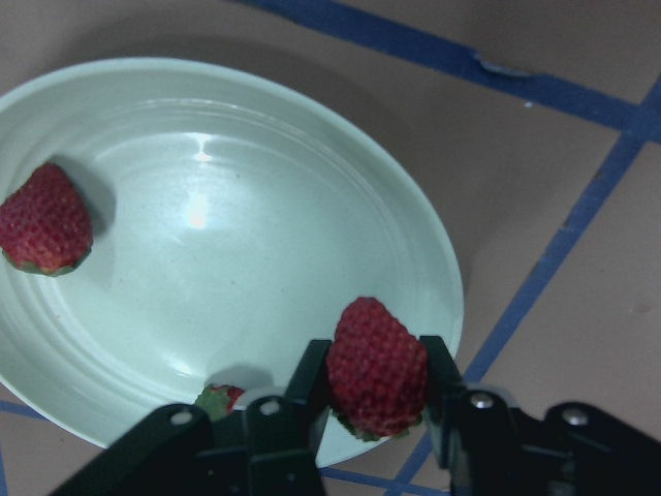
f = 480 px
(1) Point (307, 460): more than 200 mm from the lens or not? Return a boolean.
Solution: false
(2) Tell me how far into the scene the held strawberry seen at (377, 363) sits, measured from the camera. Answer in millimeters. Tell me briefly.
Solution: Roughly 122 mm from the viewpoint.
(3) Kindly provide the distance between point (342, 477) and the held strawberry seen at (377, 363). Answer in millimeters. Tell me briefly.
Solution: The distance is about 199 mm.
